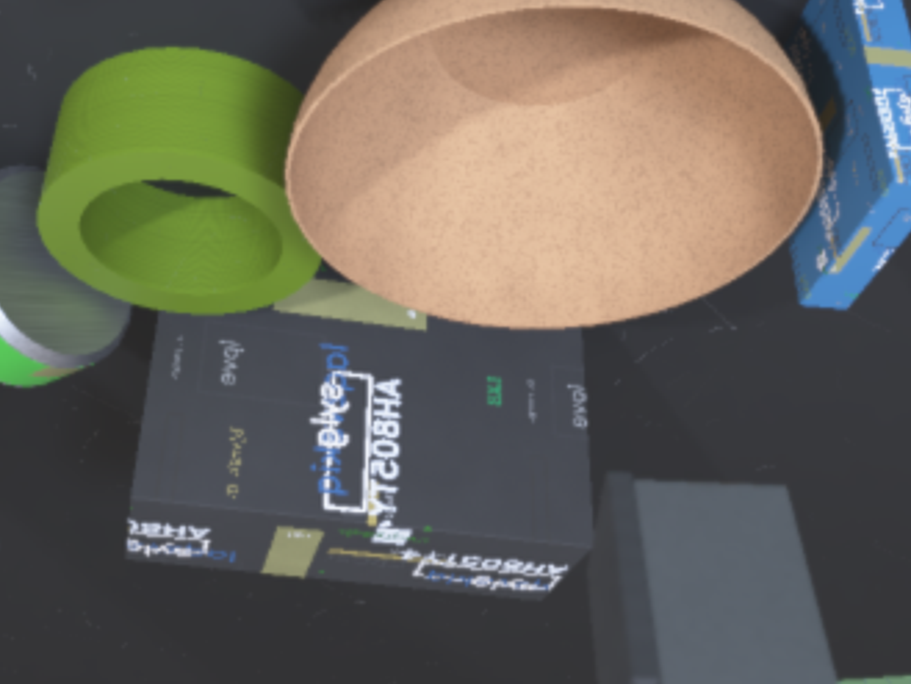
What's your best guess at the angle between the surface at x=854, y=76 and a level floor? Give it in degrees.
90
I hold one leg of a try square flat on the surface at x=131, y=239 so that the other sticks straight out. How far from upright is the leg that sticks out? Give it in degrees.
90
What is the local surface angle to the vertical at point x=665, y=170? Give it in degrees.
38
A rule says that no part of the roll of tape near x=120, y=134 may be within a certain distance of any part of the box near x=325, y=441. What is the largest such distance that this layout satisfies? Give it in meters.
0.010
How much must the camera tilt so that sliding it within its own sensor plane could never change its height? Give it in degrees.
60
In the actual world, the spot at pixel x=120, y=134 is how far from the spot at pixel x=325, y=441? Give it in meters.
0.154
